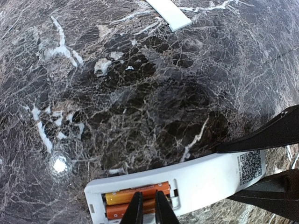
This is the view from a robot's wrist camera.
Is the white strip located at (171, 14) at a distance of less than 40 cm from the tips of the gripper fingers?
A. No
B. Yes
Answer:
B. Yes
